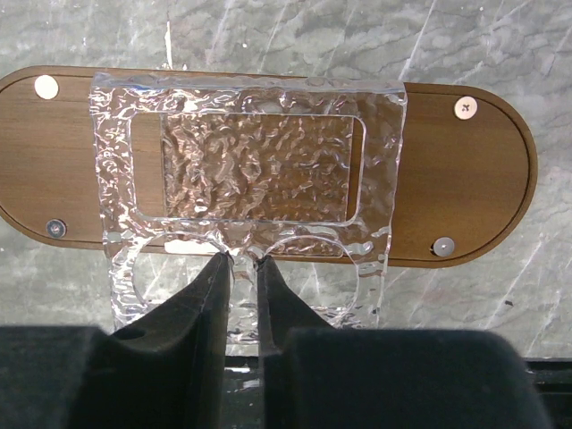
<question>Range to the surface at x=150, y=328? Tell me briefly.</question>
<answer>7.5 cm from the camera.</answer>
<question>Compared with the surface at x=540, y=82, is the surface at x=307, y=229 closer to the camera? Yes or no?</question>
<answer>yes</answer>
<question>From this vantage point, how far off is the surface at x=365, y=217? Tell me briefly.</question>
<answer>The depth is 13.6 cm.</answer>
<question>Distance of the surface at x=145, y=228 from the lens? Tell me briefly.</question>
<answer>Estimated at 13.4 cm.</answer>
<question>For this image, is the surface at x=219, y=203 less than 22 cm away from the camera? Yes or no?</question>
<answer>yes</answer>
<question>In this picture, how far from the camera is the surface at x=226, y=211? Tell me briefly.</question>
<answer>Approximately 13.5 cm.</answer>
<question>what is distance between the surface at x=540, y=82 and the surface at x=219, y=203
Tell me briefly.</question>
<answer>20.5 cm</answer>
